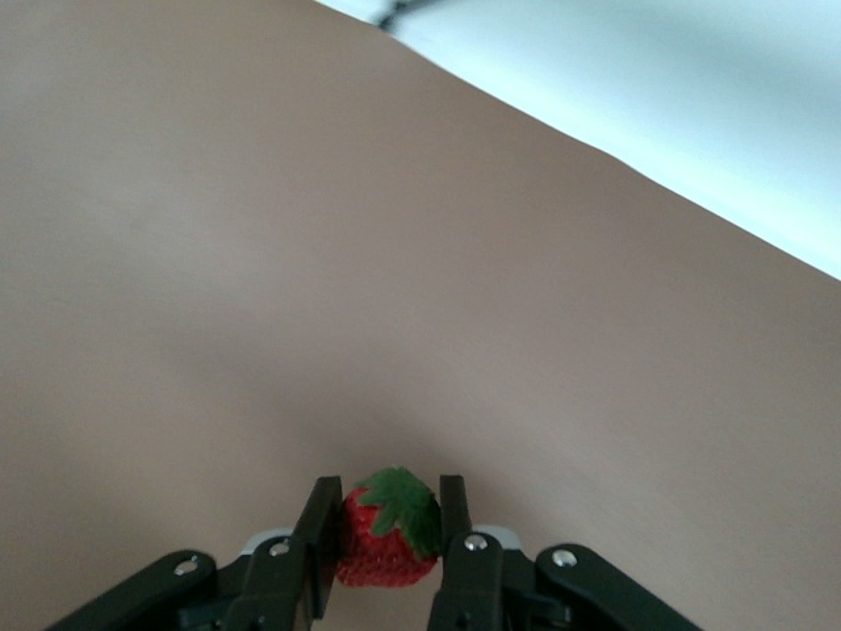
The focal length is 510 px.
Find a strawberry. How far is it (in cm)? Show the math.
Location: (389, 513)
Edges: (387, 586), (391, 468)
Span in pixels = √((391 - 387)² + (586 - 468)²) = 118 px
Real span ≈ 3.2 cm
Depth = focal length · real span / span in pixels = 510 · 3.2 / 118 = 13.8 cm
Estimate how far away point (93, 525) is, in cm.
28.0
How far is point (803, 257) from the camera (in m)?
0.280
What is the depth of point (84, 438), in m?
0.296
